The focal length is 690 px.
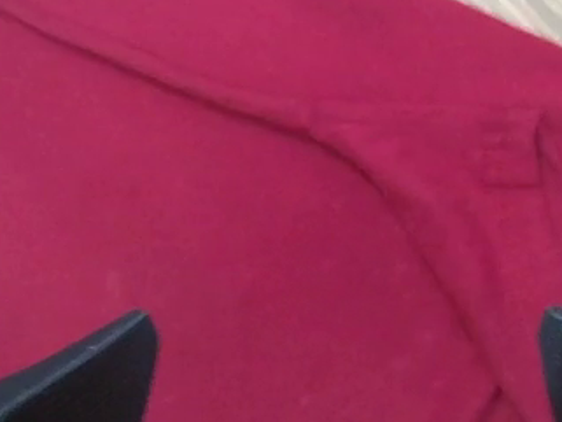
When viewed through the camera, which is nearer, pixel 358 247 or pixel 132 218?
pixel 358 247

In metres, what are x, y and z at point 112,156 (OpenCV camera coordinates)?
(-0.080, -0.026, 0.347)

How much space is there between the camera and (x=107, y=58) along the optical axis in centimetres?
35.4

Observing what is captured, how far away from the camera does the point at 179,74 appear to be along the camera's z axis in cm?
34.3

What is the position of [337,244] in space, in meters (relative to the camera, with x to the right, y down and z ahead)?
(0.026, 0.015, 0.315)

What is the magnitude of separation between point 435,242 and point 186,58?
15.0 cm

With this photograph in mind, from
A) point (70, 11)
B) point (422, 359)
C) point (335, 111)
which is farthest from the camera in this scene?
point (70, 11)

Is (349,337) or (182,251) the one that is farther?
(182,251)

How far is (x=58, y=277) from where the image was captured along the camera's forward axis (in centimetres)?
34.2

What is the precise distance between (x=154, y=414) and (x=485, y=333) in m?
0.15

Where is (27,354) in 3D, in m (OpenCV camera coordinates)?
(-0.118, 0.068, 0.338)

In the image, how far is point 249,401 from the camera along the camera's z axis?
0.31 m

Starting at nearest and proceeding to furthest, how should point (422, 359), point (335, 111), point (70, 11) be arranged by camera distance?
1. point (422, 359)
2. point (335, 111)
3. point (70, 11)

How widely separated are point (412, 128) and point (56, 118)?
176 millimetres

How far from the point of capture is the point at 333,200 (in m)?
0.32

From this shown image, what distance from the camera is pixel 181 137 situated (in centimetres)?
34.1

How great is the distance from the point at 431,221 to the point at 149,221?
0.13 metres

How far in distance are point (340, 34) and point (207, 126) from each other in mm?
78

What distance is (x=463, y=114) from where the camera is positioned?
12.18 inches

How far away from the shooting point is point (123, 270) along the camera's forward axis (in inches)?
13.21

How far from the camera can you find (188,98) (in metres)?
0.34

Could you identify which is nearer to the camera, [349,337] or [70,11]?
[349,337]

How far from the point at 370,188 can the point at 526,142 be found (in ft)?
0.24
